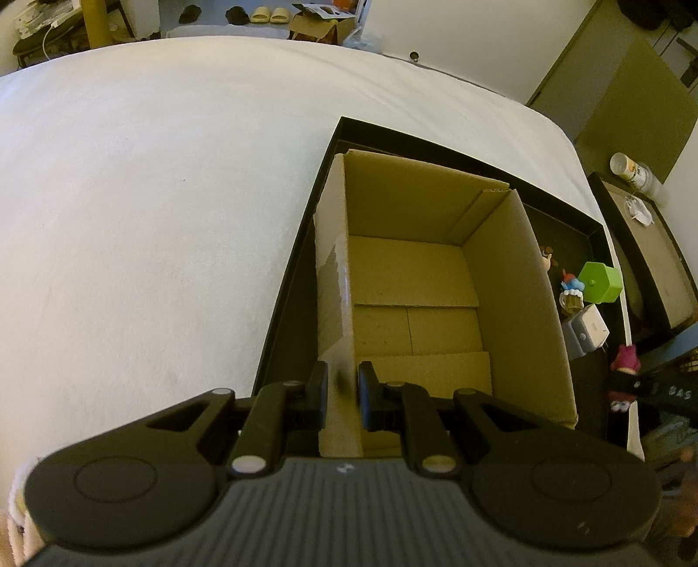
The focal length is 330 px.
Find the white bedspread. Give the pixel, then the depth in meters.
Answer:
(153,196), 0.277 meters

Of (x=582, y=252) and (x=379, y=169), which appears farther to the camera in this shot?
(x=582, y=252)

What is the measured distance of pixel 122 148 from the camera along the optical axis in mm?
294

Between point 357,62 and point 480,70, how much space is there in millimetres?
1196

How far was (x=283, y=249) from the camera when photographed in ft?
0.925

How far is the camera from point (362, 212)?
0.257m

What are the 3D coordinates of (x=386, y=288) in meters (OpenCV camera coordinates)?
(0.034, -0.002, 0.266)

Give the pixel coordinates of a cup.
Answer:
[626,166]

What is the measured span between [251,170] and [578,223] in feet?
1.462

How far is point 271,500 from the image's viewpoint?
0.048 metres

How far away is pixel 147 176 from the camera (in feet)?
0.937

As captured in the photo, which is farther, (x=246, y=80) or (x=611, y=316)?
(x=246, y=80)

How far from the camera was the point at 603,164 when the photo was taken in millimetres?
569

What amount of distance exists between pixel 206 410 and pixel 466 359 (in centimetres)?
22.0

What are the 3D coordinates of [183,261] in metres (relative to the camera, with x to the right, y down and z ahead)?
(-0.141, -0.027, 0.258)

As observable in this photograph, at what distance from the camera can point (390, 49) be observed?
46.39 inches

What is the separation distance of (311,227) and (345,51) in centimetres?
40.6

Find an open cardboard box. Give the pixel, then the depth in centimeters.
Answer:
[415,279], 27.4 centimeters

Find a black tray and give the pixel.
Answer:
(301, 244)

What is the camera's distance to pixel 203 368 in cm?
22.7

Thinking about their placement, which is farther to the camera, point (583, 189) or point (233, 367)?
point (583, 189)
